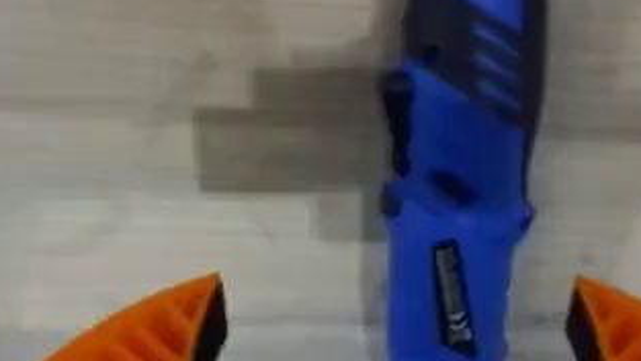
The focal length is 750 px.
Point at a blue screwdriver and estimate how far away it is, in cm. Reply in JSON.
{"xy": [463, 85], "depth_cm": 22.9}
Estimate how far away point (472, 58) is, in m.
0.23
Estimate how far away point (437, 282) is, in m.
0.26
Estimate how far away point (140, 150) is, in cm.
27.2
